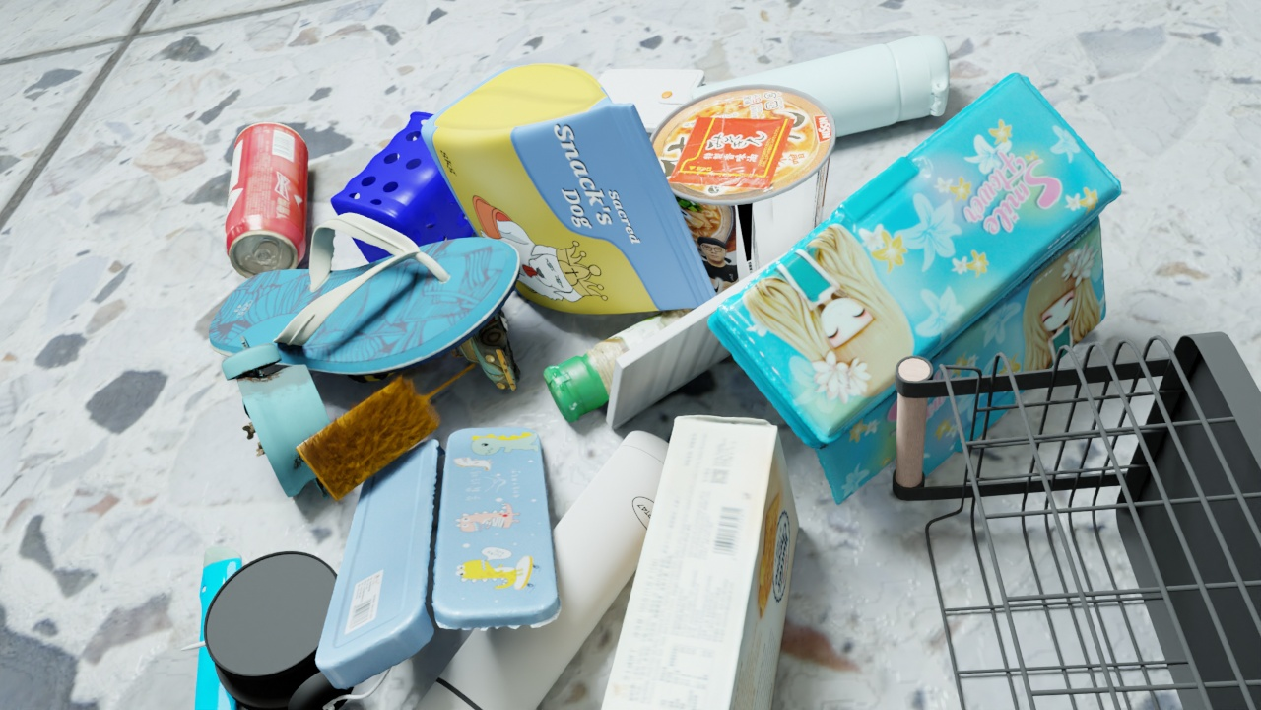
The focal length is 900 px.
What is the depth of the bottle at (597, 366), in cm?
62.1
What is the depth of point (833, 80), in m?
0.713
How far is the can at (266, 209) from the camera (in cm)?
81.8
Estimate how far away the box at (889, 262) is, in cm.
50.2
